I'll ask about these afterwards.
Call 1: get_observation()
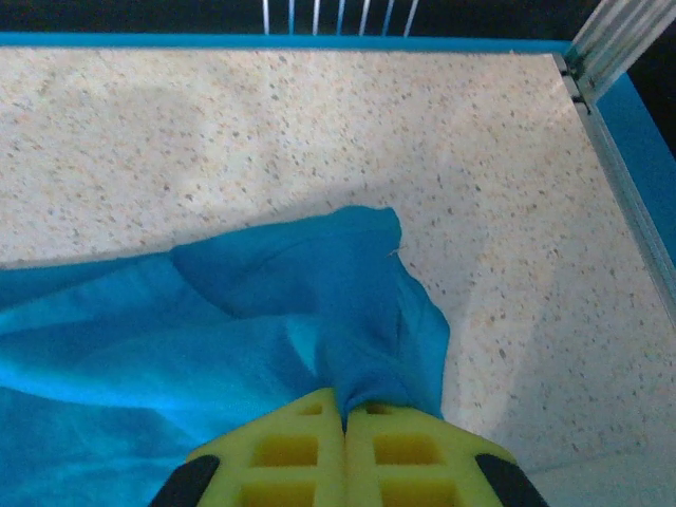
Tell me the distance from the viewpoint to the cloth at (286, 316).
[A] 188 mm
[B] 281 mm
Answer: [A] 188 mm
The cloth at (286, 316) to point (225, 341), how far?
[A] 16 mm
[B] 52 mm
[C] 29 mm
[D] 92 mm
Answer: [C] 29 mm
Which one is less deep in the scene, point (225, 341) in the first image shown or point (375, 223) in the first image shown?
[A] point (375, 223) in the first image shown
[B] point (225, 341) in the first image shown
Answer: [B] point (225, 341) in the first image shown
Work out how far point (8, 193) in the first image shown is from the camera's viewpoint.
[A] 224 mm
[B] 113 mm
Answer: [A] 224 mm
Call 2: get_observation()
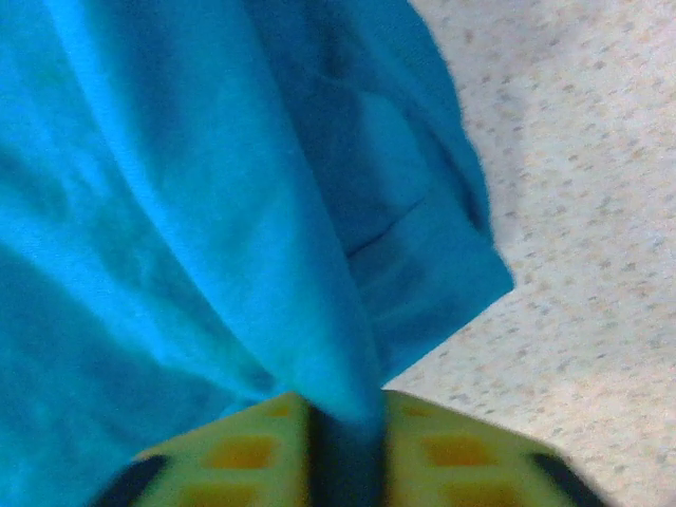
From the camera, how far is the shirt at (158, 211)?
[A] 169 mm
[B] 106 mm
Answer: [B] 106 mm
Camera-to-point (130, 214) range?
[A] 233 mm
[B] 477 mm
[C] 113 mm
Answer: [C] 113 mm
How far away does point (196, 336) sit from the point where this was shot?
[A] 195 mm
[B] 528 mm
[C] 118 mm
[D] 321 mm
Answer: [C] 118 mm
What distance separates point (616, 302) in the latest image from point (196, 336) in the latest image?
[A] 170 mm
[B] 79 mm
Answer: [A] 170 mm
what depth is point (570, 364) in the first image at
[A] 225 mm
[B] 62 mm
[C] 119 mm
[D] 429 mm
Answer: [A] 225 mm
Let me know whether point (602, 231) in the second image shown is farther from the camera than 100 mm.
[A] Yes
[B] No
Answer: [A] Yes
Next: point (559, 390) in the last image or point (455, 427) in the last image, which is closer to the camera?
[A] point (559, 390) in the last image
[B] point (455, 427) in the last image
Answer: [B] point (455, 427) in the last image
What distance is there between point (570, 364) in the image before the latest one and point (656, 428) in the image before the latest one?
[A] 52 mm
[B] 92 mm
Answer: [A] 52 mm
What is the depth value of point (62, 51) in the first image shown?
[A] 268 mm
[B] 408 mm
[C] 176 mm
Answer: [A] 268 mm
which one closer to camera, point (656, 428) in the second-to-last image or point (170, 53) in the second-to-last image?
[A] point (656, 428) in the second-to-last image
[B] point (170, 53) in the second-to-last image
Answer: [A] point (656, 428) in the second-to-last image
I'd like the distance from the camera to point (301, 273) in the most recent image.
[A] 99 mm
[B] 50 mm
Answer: [A] 99 mm
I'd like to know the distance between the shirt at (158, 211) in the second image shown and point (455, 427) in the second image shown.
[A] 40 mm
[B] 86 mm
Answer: [B] 86 mm
